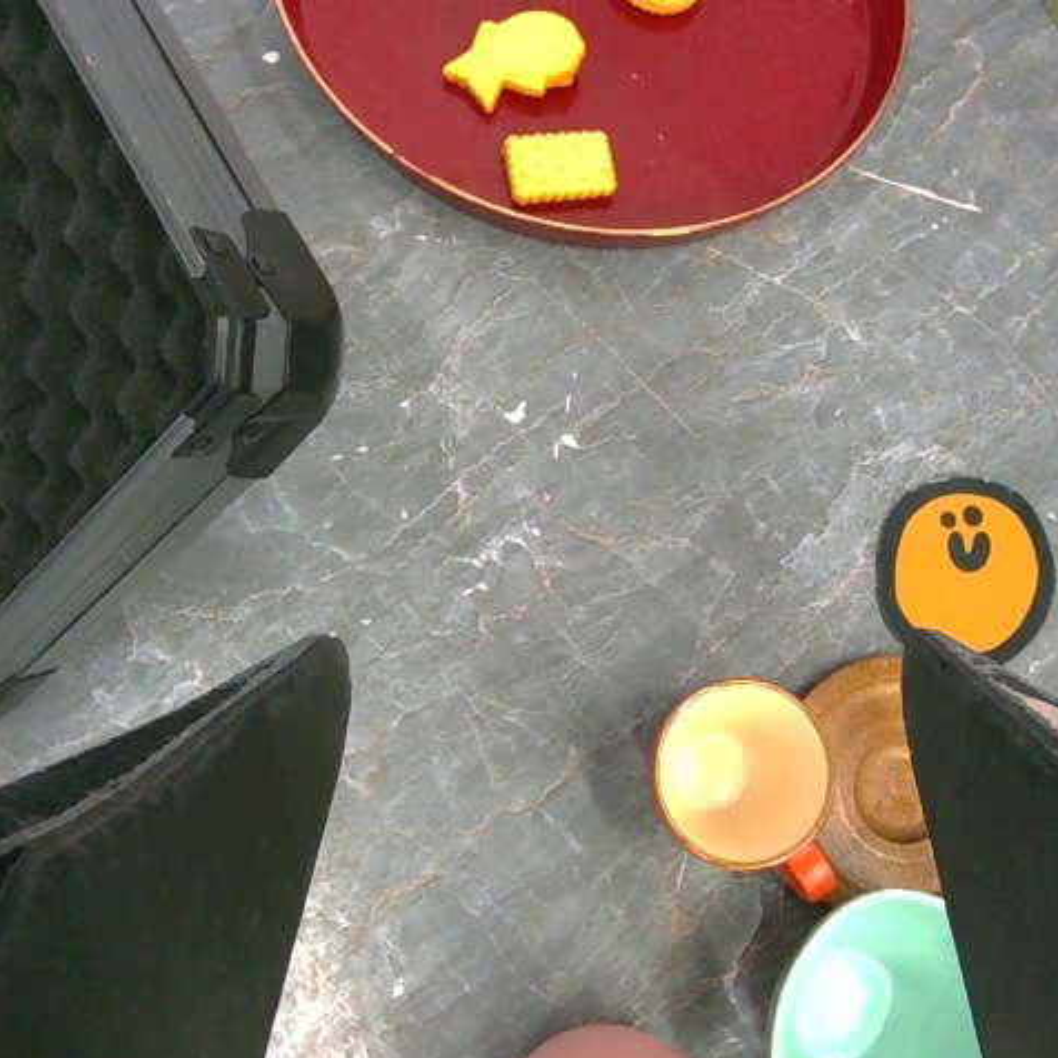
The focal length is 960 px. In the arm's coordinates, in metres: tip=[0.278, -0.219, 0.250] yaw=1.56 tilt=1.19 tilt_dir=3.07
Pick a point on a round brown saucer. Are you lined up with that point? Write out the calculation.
Round brown saucer: pixel (876, 843)
Spot straight below the gripper: (533, 763)
Error right in the image ≈ 0.136 m
Error up in the image ≈ -0.031 m
Image right, in the arm's axes = (cos(yaw), sin(yaw)) = (cos(1.56), sin(1.56)) = (0.011, 1.000)
Image up, in the arm's axes = (-sin(yaw), cos(yaw)) = (-1.000, 0.011)
Move = error right × image right + error up × image up = 0.136 × (0.011, 1.000) + (-0.031) × (-1.000, 0.011) = (0.032, 0.136) m
New position = tip + move = (0.278, -0.219) + (0.032, 0.136) = (0.310, -0.083) m
Length of the move = √(0.032² + 0.136²) = 0.140 m
Lined up (within 0.02 m)? 0.140 ≥ 0.02, so no
